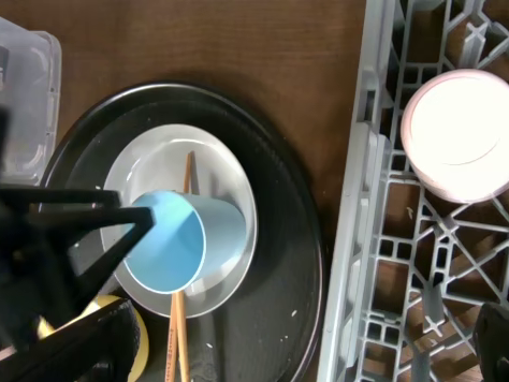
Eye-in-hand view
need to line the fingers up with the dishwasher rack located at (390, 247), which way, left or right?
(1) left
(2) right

2

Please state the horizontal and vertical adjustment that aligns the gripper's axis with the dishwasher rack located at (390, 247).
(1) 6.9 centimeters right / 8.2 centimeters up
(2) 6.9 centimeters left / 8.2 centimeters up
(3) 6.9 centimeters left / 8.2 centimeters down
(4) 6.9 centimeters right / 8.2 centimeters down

4

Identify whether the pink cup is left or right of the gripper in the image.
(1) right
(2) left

1

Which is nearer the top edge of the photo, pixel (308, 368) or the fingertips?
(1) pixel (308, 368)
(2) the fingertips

2

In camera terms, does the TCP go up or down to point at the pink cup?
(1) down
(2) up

2

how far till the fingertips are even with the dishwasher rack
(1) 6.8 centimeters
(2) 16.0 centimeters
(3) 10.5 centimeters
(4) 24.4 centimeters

2

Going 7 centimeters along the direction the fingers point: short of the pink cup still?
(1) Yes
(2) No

1

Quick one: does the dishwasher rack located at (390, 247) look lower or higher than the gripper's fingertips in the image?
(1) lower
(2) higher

2

